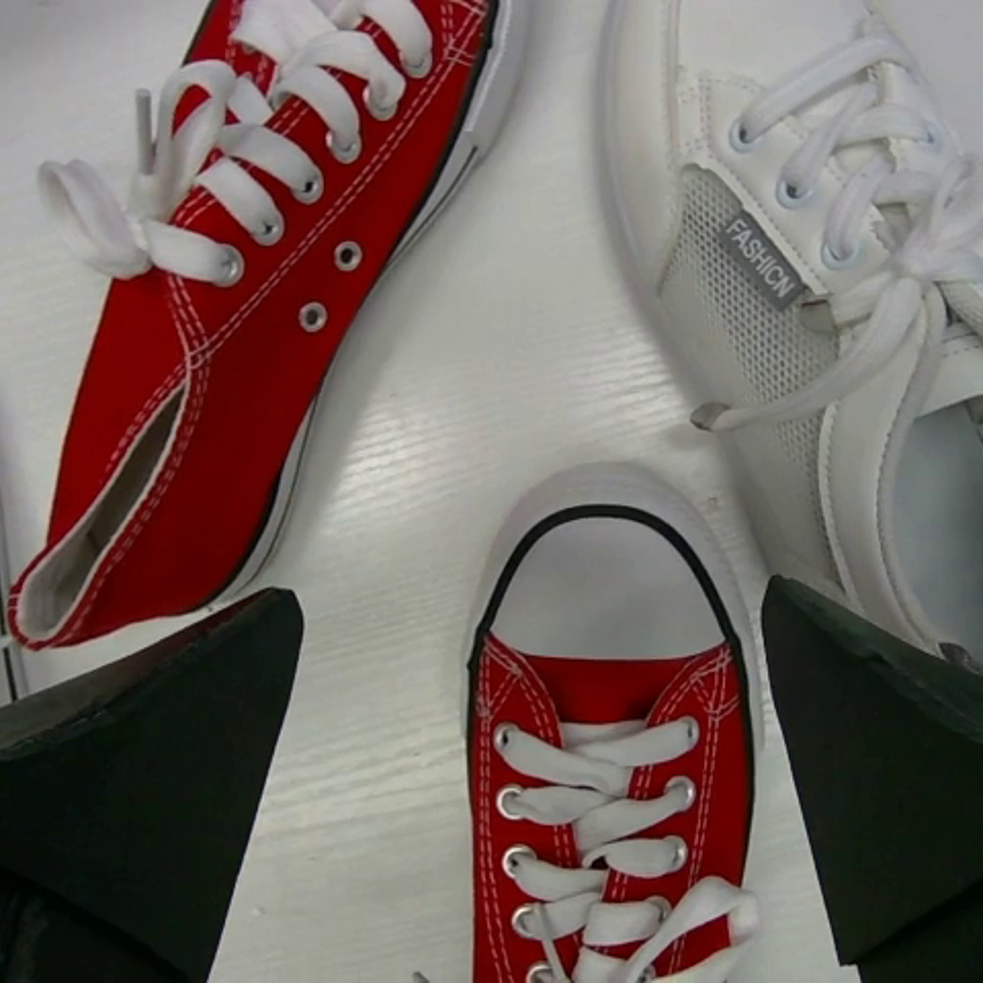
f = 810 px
1. Annotating this image, I draw a line starting at the white sneaker located at <863, 349> and ending at the gripper. Does it head right or left?
left
2. If the white sneaker located at <863, 349> were slid straight toward the red sneaker located at <603, 820>, would it move right or left across the image?
left
3. When a scanner sweeps this picture from top to bottom, does it reach the red sneaker located at <603, 820> later than the white sneaker located at <863, 349>?
yes
4. Rotating the picture 90 degrees counterclockwise, which would sit farther right, the white sneaker located at <863, 349> or the red sneaker located at <603, 820>?
the red sneaker
